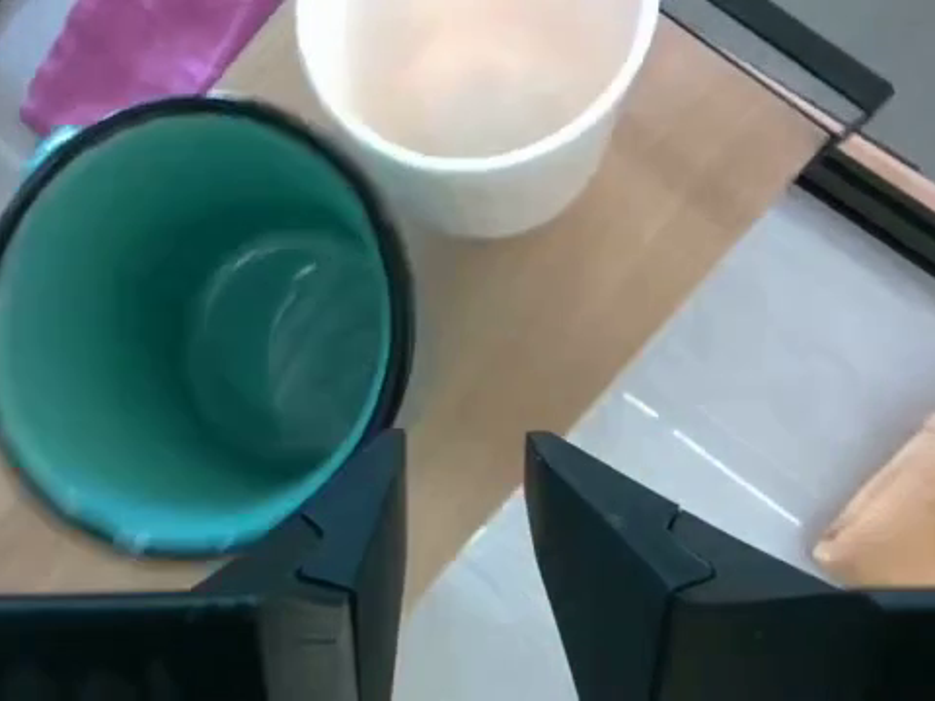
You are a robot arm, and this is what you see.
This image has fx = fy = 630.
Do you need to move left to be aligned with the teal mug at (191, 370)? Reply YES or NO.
YES
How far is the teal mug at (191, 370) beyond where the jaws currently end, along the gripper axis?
11.2 centimeters
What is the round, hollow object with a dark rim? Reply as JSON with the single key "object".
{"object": "cup"}
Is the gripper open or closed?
It is open
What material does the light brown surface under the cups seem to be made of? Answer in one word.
Wood
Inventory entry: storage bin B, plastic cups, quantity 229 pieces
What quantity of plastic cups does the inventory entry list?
229 pieces
